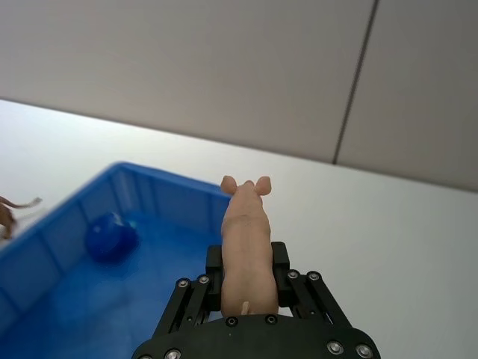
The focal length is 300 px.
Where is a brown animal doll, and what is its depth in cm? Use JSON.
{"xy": [249, 289], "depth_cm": 14.2}
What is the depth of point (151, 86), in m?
0.52
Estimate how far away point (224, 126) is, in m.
0.52
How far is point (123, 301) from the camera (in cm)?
28.2
